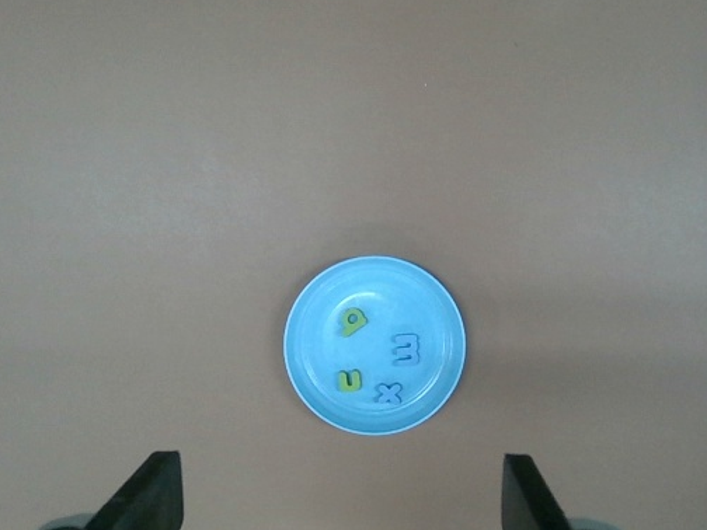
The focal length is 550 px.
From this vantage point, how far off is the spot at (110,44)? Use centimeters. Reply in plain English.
From the viewpoint of this photo, the spot at (110,44) is 61.7 centimeters away.
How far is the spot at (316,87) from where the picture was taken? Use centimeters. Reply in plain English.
From the viewpoint of this photo, the spot at (316,87) is 61.2 centimeters away.
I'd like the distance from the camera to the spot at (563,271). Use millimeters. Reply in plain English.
In this image, the depth of the spot at (563,271) is roughly 611 millimeters.
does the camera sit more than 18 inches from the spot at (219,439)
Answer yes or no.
yes
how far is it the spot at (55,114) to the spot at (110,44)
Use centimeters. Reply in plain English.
The distance of the spot at (55,114) from the spot at (110,44) is about 9.9 centimeters.
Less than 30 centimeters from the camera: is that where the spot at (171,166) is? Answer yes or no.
no
